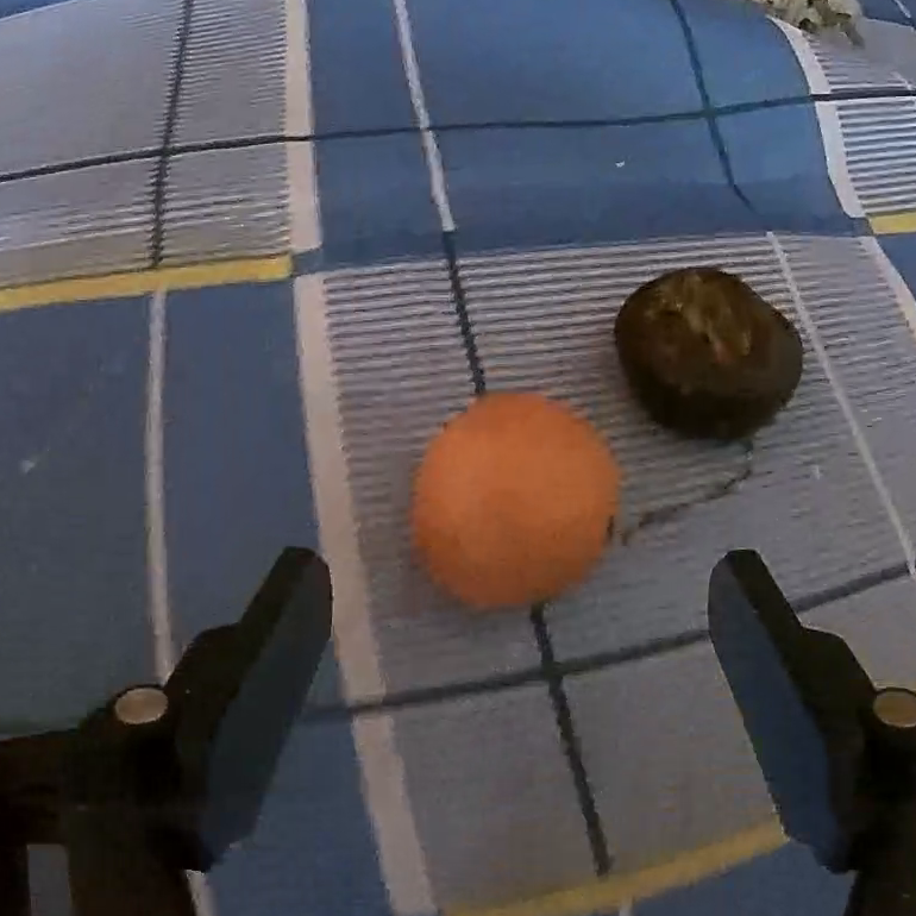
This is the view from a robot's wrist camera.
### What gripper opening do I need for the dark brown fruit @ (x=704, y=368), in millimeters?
43 millimeters.

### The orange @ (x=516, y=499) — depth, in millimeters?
121 millimeters.

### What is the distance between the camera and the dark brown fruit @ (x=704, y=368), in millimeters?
156 millimeters.

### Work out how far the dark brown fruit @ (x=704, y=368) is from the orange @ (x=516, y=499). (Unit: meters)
0.059 meters.

